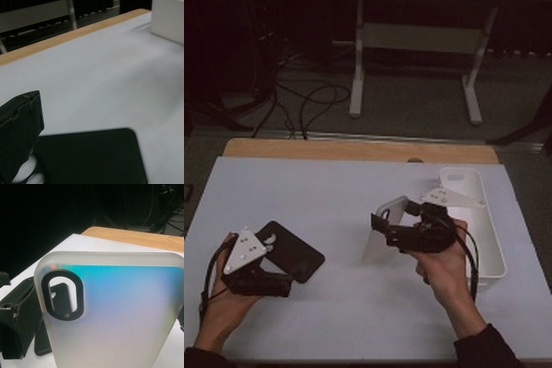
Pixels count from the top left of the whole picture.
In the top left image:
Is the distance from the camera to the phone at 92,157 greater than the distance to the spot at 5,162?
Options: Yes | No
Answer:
Yes
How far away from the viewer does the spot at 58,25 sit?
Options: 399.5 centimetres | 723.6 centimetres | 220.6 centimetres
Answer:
220.6 centimetres
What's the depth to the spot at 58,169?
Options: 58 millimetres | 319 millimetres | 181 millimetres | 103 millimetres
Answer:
181 millimetres
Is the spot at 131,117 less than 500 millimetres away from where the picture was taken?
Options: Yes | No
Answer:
Yes
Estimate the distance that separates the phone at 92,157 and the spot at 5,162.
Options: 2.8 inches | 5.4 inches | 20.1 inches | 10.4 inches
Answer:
5.4 inches
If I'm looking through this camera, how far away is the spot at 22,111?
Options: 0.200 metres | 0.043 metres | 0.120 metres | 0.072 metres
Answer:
0.072 metres
